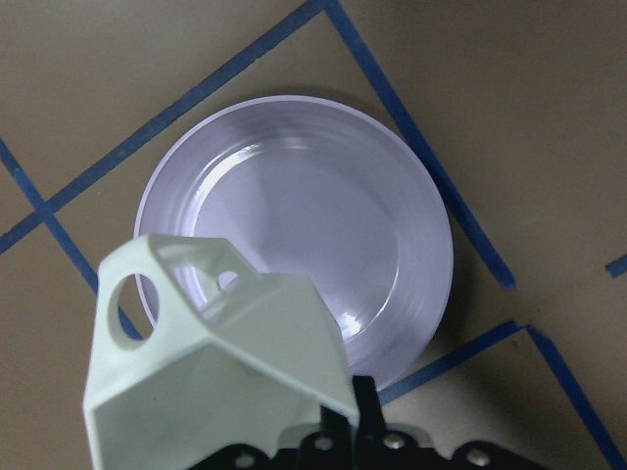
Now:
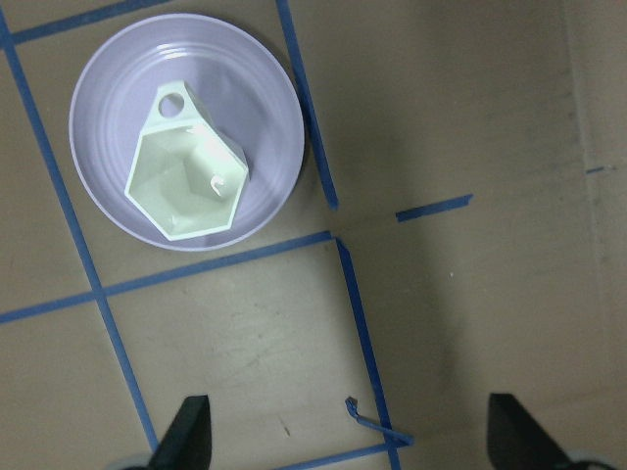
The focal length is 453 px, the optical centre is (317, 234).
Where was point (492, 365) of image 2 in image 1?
out of view
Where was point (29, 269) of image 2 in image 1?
out of view
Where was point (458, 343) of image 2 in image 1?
out of view
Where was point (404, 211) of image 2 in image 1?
[615, 260]
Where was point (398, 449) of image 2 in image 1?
out of view
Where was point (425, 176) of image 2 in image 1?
out of view
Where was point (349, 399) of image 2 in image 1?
out of view
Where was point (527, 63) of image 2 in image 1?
out of view
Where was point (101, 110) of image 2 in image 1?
hidden
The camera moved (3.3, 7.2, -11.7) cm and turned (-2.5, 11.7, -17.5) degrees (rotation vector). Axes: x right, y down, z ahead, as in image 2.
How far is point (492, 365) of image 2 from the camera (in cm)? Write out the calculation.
In image 1: out of view, so can't triangulate
Depth: about 46.2 cm
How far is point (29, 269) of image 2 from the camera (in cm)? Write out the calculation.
In image 1: out of view, so can't triangulate
Depth: about 43.3 cm
